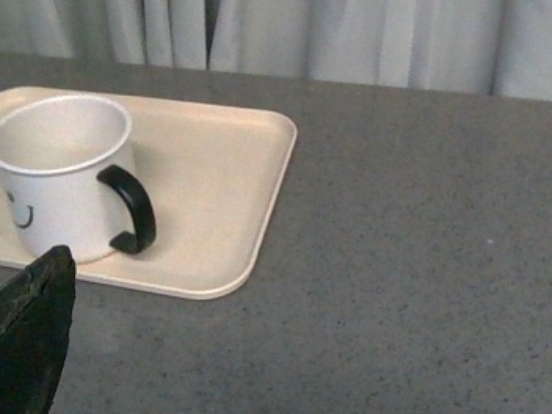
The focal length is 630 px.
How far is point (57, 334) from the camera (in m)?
0.09
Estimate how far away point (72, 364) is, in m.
0.36
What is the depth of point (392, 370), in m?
0.36
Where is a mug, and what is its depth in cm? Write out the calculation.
Location: (60, 151)
Opposite edges: (50, 97), (88, 261)
Span in pixels = √((88 - 50)² + (261 - 97)²) = 168 px
True span ≈ 11.9 cm
Depth = focal length · true span / span in pixels = 630 · 11.9 / 168 = 44.6 cm
